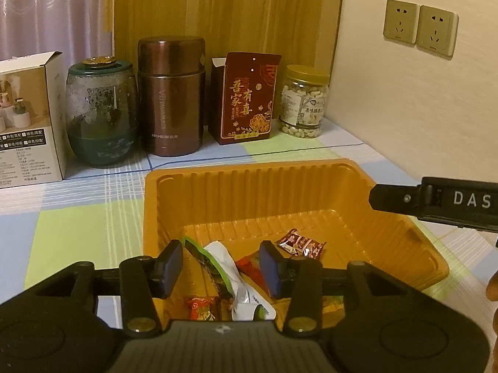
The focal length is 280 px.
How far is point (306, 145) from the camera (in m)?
0.523
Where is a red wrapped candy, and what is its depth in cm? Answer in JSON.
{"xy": [301, 244], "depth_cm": 28.1}
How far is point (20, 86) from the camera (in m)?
0.275
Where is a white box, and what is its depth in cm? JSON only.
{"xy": [21, 123], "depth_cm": 30.0}
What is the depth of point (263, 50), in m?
0.520
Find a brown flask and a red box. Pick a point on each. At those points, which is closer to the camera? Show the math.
Brown flask: pixel (172, 93), depth ≈ 40.5 cm
Red box: pixel (248, 93), depth ≈ 45.7 cm
Comparison: 40.5 < 45.7
Closer: brown flask
